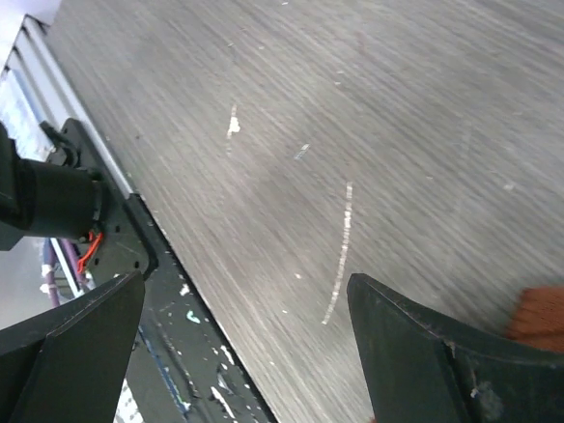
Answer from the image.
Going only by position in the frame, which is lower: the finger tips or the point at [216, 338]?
the point at [216, 338]

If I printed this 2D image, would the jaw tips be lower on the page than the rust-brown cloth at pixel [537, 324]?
no

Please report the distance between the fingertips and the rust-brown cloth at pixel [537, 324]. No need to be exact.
~11 cm

